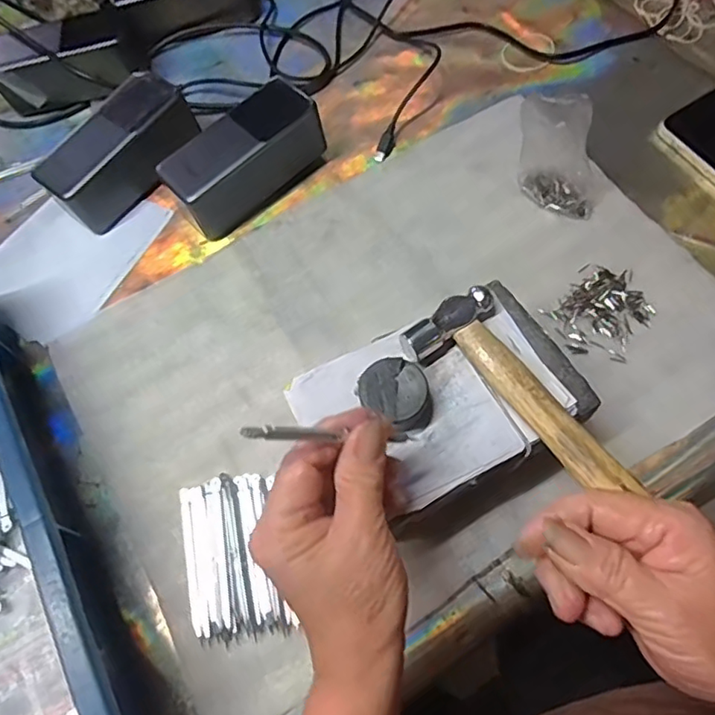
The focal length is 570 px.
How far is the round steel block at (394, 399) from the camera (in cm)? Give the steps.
Opposite edges: (368, 366), (428, 425)
Real size: about 4.8 cm
Apparent size = sqrt((428 - 368)^2 + (425 - 366)^2) = 84 px
Distance from the camera = focal length * real size / apparent size = 570 * 4.8 / 84 = 32.6 cm
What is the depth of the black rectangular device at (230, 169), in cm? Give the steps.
Opposite edges: (181, 208), (316, 106)
Real size: about 13.8 cm
Apparent size = sqrt((316 - 181)^2 + (208 - 106)^2) = 169 px
Distance from the camera = focal length * real size / apparent size = 570 * 13.8 / 169 = 46.5 cm
